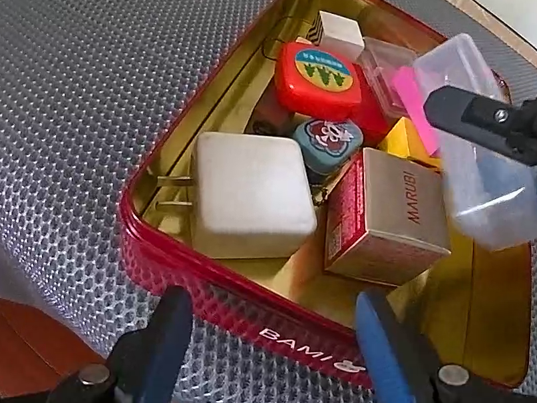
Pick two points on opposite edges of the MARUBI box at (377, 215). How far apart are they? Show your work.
Physical size ≈ 6.0 cm
Endpoints: (326, 207), (447, 228)
Size in the image = √((447 - 326)² + (228 - 207)²) = 123 px
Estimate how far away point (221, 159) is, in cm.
17.3
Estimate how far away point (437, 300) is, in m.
0.20
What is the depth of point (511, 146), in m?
0.14
